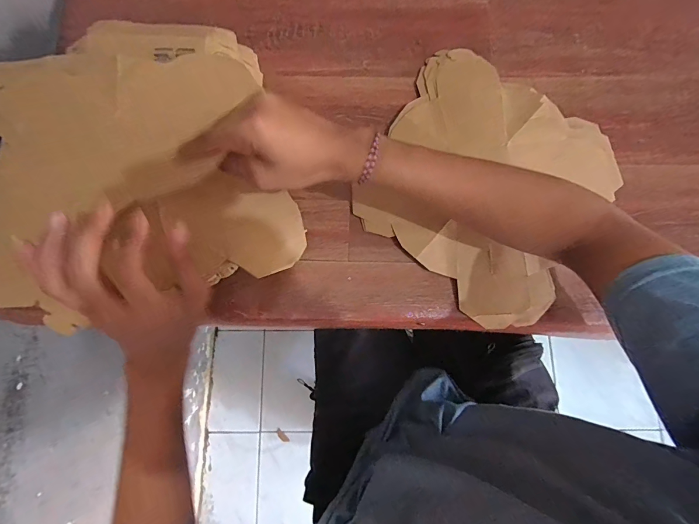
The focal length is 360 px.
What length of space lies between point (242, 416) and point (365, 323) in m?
0.873

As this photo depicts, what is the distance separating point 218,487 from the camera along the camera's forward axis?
1093mm

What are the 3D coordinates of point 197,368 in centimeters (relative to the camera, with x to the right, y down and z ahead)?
(-44.7, 31.4, 105.3)

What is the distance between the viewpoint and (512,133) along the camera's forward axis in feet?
1.440

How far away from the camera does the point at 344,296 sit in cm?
42.5

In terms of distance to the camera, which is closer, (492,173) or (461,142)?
(492,173)

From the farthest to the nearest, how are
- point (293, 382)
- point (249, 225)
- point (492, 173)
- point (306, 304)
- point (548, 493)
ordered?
1. point (293, 382)
2. point (306, 304)
3. point (249, 225)
4. point (492, 173)
5. point (548, 493)

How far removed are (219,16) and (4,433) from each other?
24.90 inches

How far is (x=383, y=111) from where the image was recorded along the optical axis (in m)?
0.475

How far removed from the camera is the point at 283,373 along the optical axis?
1.125 metres

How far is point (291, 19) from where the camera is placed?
20.32 inches

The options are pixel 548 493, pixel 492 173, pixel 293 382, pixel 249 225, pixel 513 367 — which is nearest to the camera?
pixel 548 493

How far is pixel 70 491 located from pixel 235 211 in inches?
22.21

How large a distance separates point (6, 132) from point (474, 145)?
0.522m

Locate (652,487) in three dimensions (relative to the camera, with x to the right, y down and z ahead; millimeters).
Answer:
(170, 126, 201)

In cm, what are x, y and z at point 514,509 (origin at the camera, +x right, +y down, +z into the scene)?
(10.3, 15.5, 22.4)

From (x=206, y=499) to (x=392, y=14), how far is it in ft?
4.306

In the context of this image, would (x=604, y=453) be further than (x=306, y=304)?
No

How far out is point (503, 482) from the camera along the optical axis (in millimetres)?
254

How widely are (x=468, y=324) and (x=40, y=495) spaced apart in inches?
25.69

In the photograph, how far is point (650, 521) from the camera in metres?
0.187

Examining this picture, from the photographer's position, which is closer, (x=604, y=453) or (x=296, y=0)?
(x=604, y=453)

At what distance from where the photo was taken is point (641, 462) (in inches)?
8.58
